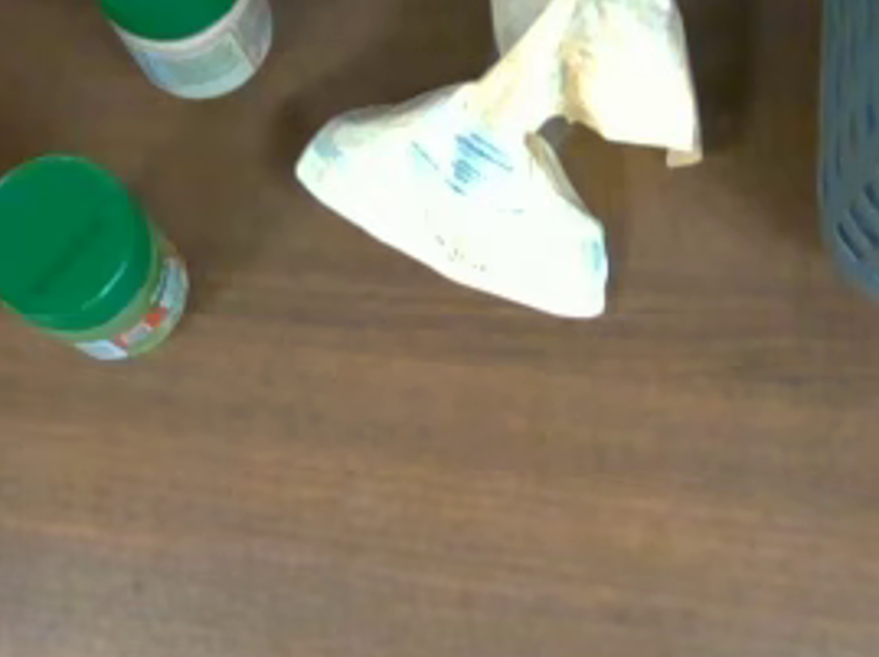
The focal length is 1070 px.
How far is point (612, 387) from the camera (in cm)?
45.8
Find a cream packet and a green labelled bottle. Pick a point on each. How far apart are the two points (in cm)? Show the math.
Cream packet: pixel (436, 168), depth ≈ 42.6 cm
Green labelled bottle: pixel (80, 263), depth ≈ 40.9 cm
Offset across the image ≈ 14.4 cm
Depth offset = 42.6 - 40.9 = 1.7 cm
Distance = √(offset across the image² + depth offset²) = √(14.4² + 1.7²) = 14.5 cm
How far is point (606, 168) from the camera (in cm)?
47.1
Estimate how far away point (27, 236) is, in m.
0.412
